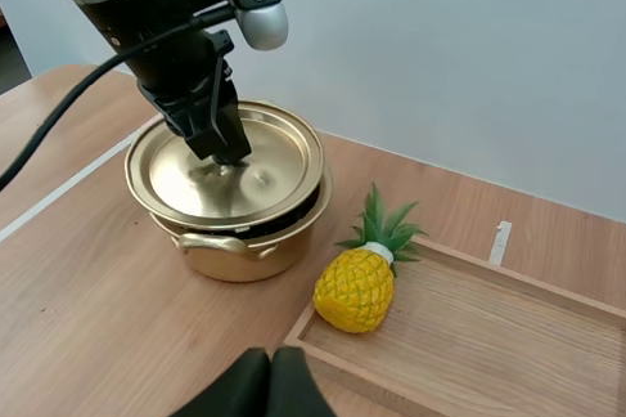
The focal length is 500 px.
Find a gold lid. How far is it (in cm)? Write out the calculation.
Position in the image: (196, 193)
Endpoints: (129, 185), (321, 151)
Size in pixels = sqrt((321 - 129)^2 + (185 - 151)^2) = 195 px
Real size: about 16.3 cm
Distance = focal length * real size / size in pixels = 500 * 16.3 / 195 = 41.8 cm
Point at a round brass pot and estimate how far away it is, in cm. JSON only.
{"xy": [225, 258], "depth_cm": 41.1}
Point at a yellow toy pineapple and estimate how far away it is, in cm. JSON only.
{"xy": [354, 290], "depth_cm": 37.3}
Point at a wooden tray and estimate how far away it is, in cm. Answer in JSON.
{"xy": [522, 367], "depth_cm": 39.5}
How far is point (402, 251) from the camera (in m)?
0.48
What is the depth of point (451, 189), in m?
0.56
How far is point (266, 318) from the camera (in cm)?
42.9
